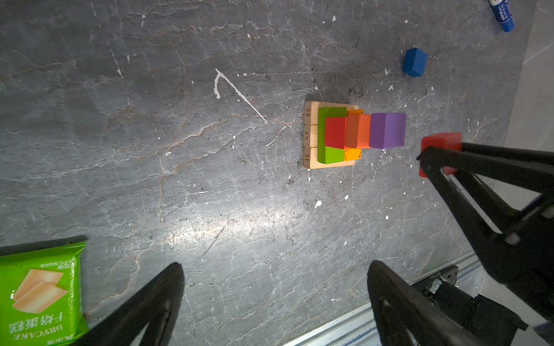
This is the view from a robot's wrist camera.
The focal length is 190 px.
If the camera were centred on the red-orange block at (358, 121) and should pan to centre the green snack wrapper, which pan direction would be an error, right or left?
right
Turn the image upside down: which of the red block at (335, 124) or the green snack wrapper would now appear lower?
the red block
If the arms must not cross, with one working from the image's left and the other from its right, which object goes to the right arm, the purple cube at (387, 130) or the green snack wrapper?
the purple cube
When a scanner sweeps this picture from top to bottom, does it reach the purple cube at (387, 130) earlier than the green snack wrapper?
yes
